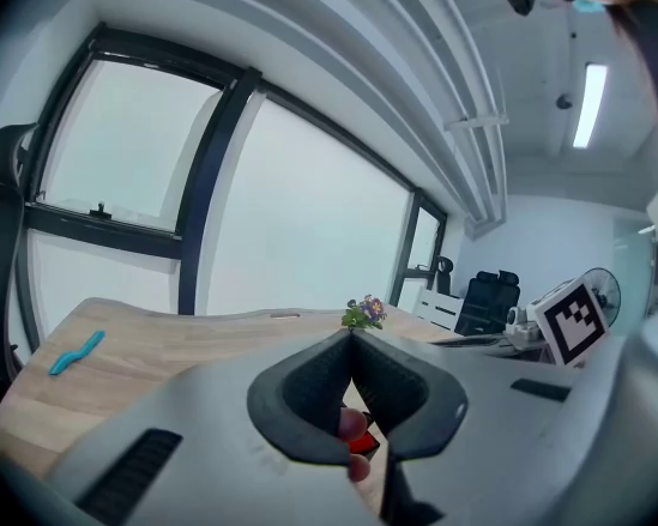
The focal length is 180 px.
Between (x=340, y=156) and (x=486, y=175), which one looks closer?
(x=340, y=156)

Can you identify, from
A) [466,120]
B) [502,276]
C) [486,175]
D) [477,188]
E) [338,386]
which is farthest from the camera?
[502,276]

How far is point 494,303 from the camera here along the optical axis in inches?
70.51

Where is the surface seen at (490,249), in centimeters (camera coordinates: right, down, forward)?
(265.8, -15.5, 231.2)

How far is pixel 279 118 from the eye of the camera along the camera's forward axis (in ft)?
2.598

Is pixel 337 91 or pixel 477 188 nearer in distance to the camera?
pixel 337 91

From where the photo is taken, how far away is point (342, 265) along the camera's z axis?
131.2 centimetres

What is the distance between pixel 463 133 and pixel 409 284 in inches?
62.83

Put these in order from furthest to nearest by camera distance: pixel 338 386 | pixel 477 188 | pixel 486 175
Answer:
pixel 477 188
pixel 486 175
pixel 338 386

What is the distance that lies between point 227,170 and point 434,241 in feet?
7.767

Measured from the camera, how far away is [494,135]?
28.74 inches

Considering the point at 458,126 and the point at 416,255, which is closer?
the point at 458,126

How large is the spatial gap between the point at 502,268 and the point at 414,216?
2.064 metres

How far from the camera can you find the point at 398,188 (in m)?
1.503

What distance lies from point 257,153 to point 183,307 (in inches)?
31.67

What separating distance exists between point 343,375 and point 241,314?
612mm

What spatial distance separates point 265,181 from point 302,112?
453 mm

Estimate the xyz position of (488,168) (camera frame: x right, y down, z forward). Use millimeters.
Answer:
(1574, -912, 1240)

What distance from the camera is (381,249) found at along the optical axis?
1.543m

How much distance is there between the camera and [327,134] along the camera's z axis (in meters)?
0.978

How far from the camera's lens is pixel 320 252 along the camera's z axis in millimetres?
1176

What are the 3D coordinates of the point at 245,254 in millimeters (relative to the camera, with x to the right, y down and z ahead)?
(-436, -38, 904)

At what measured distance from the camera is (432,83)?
22.30 inches
